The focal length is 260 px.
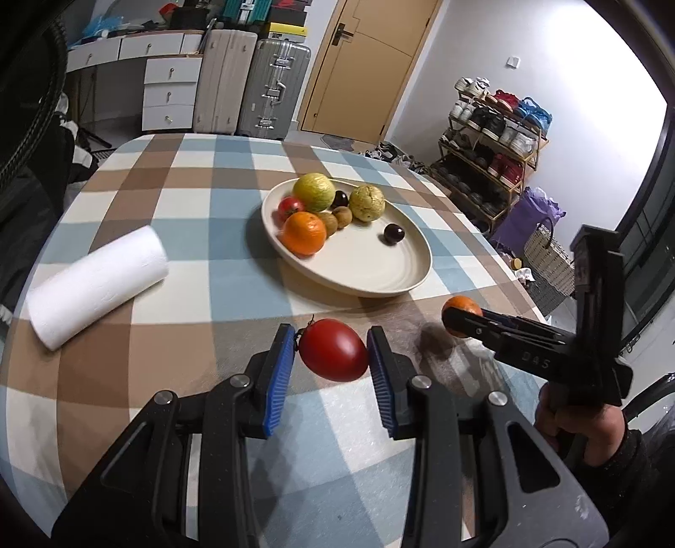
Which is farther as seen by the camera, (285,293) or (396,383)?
(285,293)

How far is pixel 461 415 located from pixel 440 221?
430 millimetres

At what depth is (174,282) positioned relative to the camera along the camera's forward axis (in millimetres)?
187

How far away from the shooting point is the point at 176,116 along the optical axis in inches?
46.83

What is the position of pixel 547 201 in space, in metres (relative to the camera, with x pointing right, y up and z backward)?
(1.174, 0.345, -1.001)

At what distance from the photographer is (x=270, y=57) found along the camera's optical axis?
113.2 cm

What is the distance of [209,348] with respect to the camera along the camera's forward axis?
0.528 ft

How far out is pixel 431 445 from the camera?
0.049m

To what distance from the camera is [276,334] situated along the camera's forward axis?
4.33 inches

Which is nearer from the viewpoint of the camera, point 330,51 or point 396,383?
point 396,383

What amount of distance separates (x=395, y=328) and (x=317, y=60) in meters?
2.236

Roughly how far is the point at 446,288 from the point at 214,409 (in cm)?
29.7

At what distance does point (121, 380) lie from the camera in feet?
0.382

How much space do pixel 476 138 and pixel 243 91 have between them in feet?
5.118

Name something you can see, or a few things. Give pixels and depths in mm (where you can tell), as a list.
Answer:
- white paper towel roll [97, 283]
- red tomato [333, 356]: 109 mm
- cream oval plate [380, 274]: 271 mm

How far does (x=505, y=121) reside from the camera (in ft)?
3.758

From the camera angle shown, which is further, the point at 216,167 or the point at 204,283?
the point at 216,167

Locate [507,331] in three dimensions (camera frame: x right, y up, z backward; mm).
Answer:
(133, -50, -158)
